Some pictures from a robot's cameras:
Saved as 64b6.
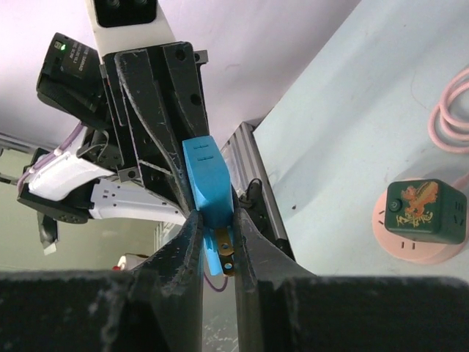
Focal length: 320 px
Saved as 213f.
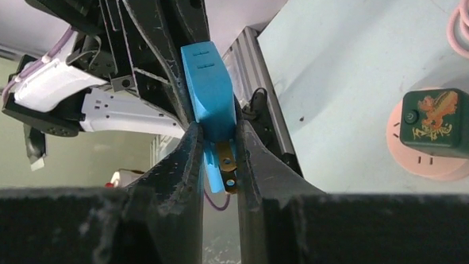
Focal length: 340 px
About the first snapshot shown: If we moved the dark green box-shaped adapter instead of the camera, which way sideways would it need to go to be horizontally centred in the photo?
left
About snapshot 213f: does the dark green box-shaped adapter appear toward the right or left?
right
